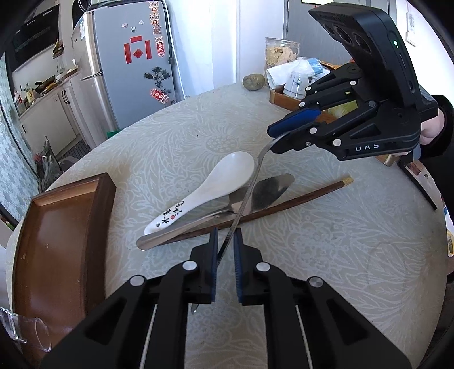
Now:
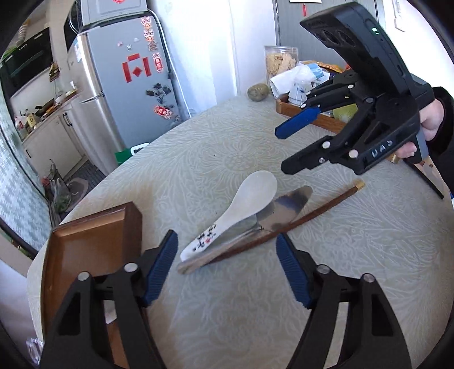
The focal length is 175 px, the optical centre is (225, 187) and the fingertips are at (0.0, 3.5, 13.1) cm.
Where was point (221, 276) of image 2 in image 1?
[182, 257]
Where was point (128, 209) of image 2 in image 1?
[101, 180]
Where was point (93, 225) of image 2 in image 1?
[68, 195]
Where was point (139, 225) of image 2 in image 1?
[110, 198]
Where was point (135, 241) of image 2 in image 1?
[103, 213]
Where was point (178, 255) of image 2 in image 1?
[142, 230]
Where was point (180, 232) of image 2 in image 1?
[148, 208]
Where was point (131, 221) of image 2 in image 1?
[102, 193]
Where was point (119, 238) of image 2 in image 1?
[89, 209]
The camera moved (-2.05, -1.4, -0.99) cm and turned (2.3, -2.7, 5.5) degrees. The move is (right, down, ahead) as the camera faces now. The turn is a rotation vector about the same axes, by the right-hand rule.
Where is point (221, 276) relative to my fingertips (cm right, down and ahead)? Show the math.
Match in image 1: (182, 257)
Lens distortion: too large to triangulate
Depth by eye ~ 14.6 cm
Right of the camera ~ -0.4 cm
Down from the camera ~ 8.2 cm
From the fingertips = (right, down, depth) - fingertips = (-0.4, 8.2, 14.6) - (0.0, 3.5, 13.1) = (-0.4, 4.7, 1.5) cm
Between the fingers? no
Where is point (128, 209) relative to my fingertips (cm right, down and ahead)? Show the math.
Match in image 1: (101, 180)
Lens distortion: too large to triangulate
Depth by eye ~ 17.8 cm
Right of the camera ~ -11.2 cm
Down from the camera ~ 2.5 cm
From the fingertips = (right, down, depth) - fingertips = (-11.2, 2.5, 17.8) - (0.0, 3.5, 13.1) = (-11.2, -1.0, 4.7) cm
Between the fingers? no
